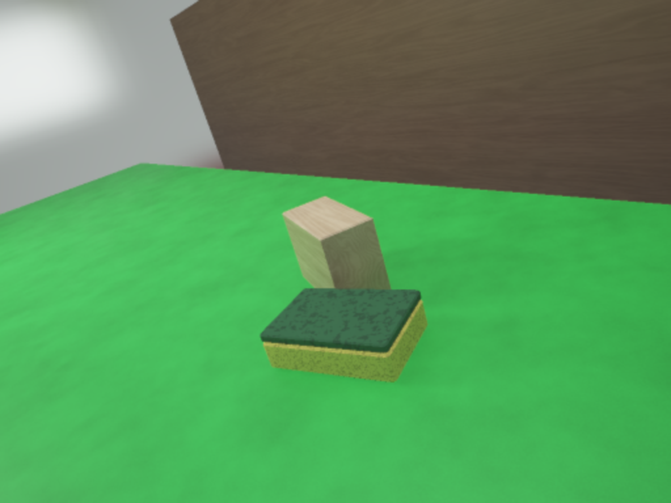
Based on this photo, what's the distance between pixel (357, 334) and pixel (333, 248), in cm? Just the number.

7.7

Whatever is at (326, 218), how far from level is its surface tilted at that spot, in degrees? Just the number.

0

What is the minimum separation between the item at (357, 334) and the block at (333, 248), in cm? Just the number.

0.4

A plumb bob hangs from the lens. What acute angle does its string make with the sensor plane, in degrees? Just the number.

22

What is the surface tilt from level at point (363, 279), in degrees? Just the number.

90

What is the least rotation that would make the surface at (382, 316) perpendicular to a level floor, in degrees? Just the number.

90

